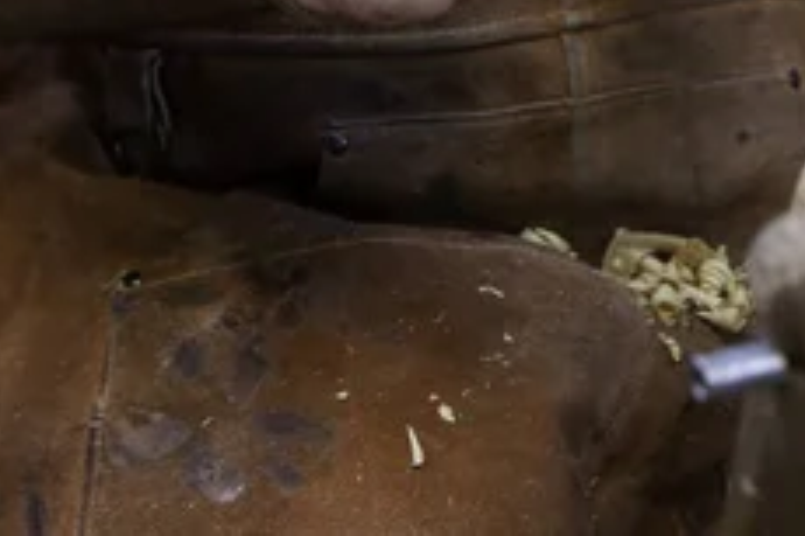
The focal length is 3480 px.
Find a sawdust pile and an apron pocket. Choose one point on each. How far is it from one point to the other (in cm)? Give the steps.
Sawdust pile: pixel (670, 278), depth ≈ 138.1 cm
Apron pocket: pixel (593, 162), depth ≈ 140.1 cm
Difference in the image plane ≈ 5.4 cm
Depth difference = 140.1 - 138.1 = 2.0 cm
Straight-line distance = √(difference in the image plane² + depth difference²) = √(5.4² + 2.0²) = 5.8 cm
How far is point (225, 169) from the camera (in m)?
1.394
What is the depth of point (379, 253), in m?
1.325
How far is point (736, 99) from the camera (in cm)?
143.4
